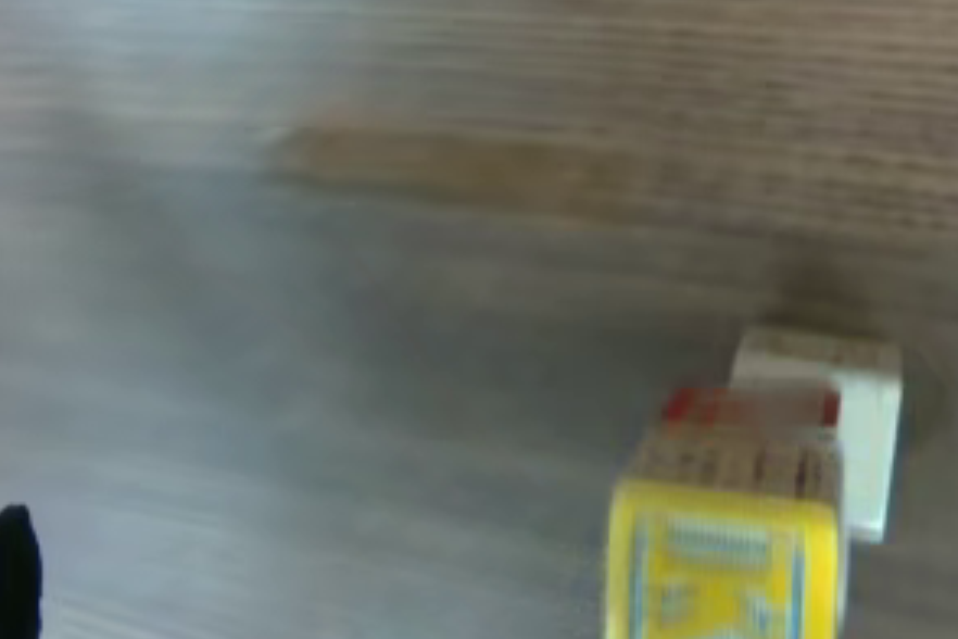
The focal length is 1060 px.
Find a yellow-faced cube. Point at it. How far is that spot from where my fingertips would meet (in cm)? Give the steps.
Where the fingertips would meet: pixel (544, 579), depth ~ 9.5 cm
Yellow-faced cube: pixel (728, 539), depth ~ 13.7 cm
Forward = object depth - fingertip depth = 13.7 - 9.5 = 4.2 cm
Right of the fingertips ~ 2.4 cm
Down from the fingertips ~ 1.0 cm
Straight-line distance = sqrt(forward**2 + right**2 + down**2) = sqrt(4.2**2 + 2.4**2 + 1.0**2) = 4.9 cm
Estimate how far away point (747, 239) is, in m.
0.219
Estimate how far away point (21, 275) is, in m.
0.274
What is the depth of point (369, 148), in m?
0.242
